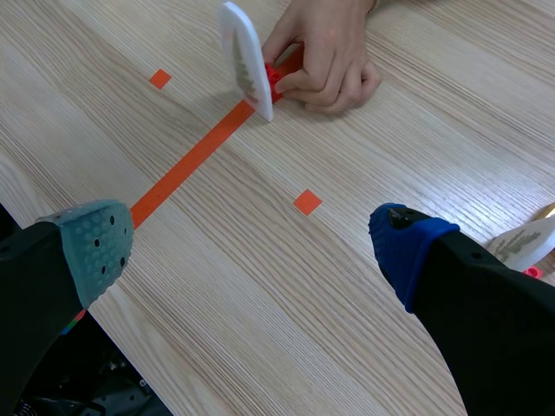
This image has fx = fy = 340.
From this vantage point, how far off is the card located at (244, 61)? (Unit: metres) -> 0.287
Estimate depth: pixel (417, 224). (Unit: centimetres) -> 9.4
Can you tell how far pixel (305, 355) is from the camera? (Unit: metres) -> 0.280
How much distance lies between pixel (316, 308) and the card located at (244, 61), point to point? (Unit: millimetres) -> 219
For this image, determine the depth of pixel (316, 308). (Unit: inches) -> 11.4
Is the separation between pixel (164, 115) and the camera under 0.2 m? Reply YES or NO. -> NO.
